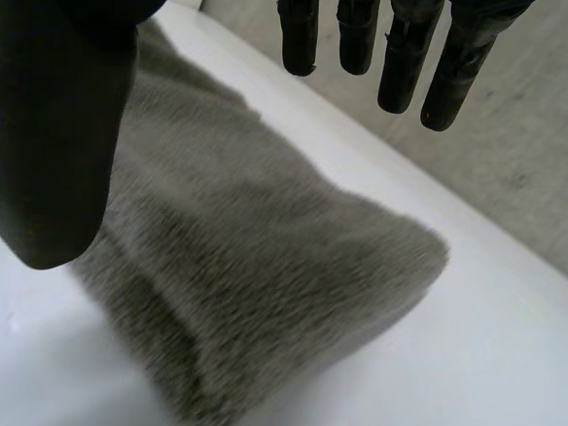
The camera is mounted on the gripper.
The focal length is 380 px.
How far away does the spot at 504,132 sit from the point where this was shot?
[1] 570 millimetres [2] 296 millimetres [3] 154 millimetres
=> [1] 570 millimetres
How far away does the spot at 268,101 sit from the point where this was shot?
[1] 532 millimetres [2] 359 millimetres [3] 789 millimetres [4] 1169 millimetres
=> [1] 532 millimetres
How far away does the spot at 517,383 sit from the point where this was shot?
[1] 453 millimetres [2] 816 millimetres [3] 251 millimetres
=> [3] 251 millimetres
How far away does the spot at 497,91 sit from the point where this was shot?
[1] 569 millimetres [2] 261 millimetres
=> [1] 569 millimetres
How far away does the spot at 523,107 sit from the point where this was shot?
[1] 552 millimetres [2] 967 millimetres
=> [1] 552 millimetres
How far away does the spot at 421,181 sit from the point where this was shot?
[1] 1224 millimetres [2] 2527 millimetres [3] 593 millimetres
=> [3] 593 millimetres
